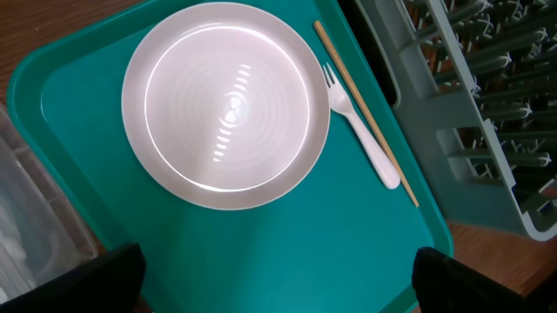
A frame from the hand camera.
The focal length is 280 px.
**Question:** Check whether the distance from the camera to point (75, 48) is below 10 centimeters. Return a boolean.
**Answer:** false

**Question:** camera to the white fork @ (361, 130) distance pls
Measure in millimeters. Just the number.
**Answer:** 303

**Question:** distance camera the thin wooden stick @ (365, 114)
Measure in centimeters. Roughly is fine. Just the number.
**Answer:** 31

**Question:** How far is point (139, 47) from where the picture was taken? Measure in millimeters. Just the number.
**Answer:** 231

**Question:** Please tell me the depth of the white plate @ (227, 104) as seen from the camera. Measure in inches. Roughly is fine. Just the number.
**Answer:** 11

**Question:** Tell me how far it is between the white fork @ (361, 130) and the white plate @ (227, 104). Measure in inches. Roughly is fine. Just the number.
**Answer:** 6

